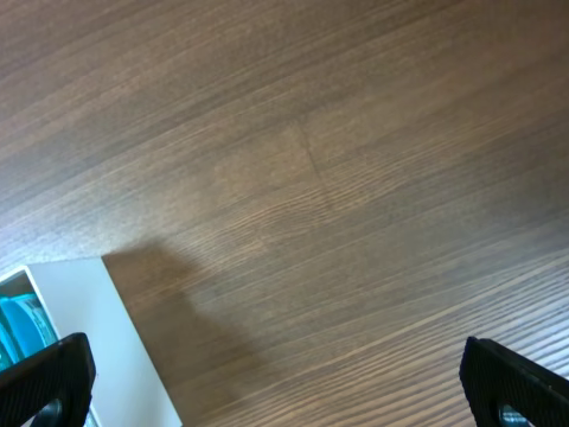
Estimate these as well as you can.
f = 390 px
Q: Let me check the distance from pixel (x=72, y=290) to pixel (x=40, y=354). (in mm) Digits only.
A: 280
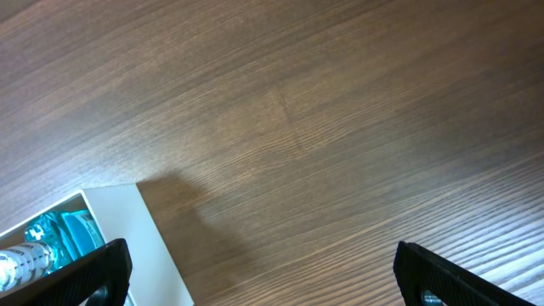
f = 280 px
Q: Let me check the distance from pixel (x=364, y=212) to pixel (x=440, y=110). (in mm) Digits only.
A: 167
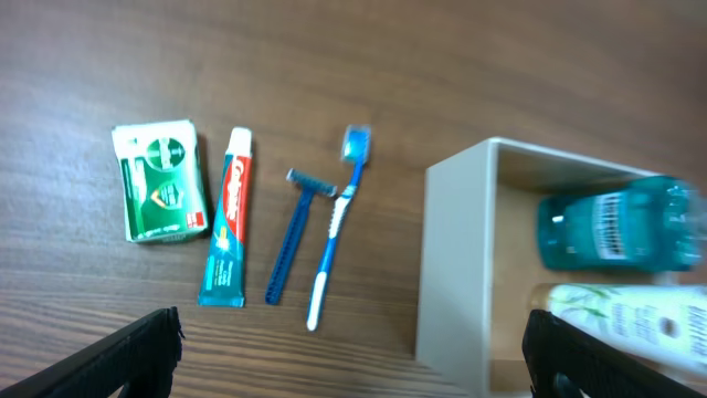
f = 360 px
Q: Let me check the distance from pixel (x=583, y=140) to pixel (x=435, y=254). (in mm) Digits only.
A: 264
